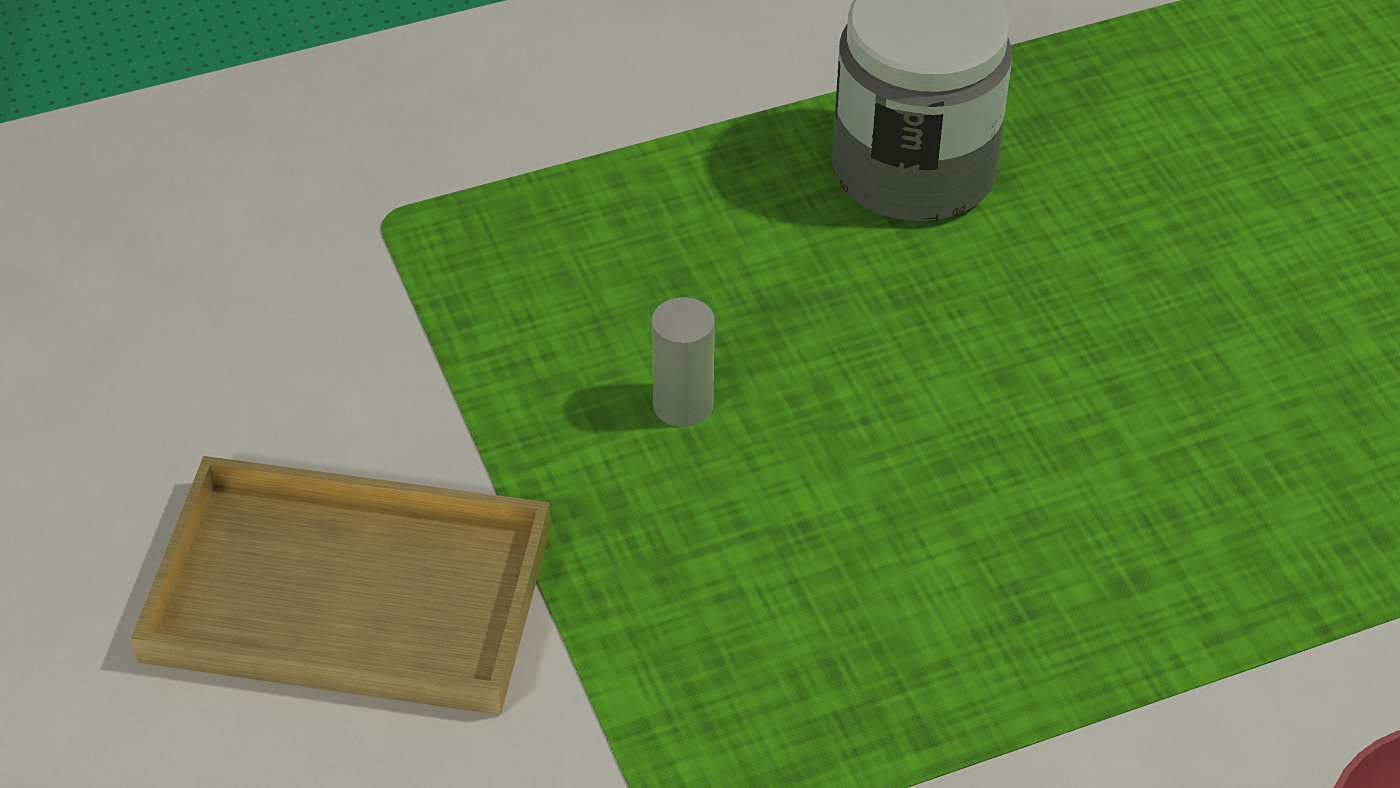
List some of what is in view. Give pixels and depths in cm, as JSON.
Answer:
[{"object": "cylinder", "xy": [683, 361], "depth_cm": 114.6}, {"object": "jar", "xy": [921, 105], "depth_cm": 121.0}]

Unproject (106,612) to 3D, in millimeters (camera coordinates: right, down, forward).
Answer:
(-266, 98, 1107)

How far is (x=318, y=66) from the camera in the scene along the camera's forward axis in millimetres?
1356

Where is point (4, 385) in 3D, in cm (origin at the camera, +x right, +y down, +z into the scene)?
(-33.7, -0.4, 119.7)

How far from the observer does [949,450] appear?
117.2cm

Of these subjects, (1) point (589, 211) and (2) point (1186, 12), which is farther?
(2) point (1186, 12)

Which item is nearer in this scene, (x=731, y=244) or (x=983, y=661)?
(x=983, y=661)

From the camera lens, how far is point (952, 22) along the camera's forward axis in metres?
1.22

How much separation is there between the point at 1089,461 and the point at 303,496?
369 mm

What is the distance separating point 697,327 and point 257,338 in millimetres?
230

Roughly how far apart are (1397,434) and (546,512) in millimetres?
409

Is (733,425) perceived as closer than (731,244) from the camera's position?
Yes

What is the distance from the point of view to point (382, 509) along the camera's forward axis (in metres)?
1.14

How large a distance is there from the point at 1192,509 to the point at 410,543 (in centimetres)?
36.3

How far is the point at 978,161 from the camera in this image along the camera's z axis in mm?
1251

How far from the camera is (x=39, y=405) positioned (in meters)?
1.19

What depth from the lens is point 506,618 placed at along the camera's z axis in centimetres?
110.1

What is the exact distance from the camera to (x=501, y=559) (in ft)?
3.68
